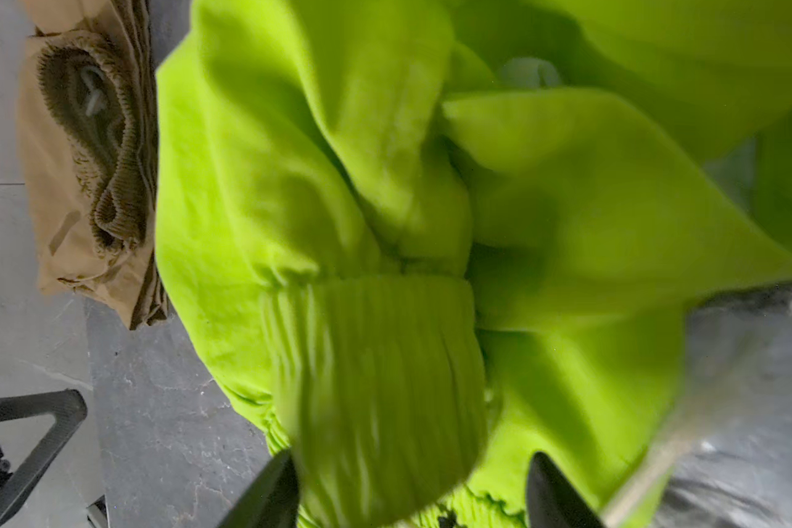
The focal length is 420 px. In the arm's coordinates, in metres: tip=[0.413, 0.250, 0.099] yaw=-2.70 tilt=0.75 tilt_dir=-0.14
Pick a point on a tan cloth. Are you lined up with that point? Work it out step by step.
Tan cloth: at (87, 79)
Where the gripper would land, going straight down: (410, 469)
Error right in the picture ~ -0.381 m
Error up in the picture ~ 0.149 m
Picture right, in the arm's axes = (cos(yaw), sin(yaw)) = (cos(-2.70), sin(-2.70)) = (-0.904, -0.427)
Picture up, in the arm's axes = (-sin(yaw), cos(yaw)) = (0.427, -0.904)
Move = error right * picture right + error up * picture up = -0.381 * (-0.904, -0.427) + 0.149 * (0.427, -0.904) = (0.408, 0.028) m
New position = tip + move = (0.413, 0.250) + (0.408, 0.028) = (0.821, 0.278) m
Length of the move = sqrt(0.408**2 + 0.028**2) = 0.409 m
Lined up (within 0.02 m)? 0.409 >= 0.02, so no
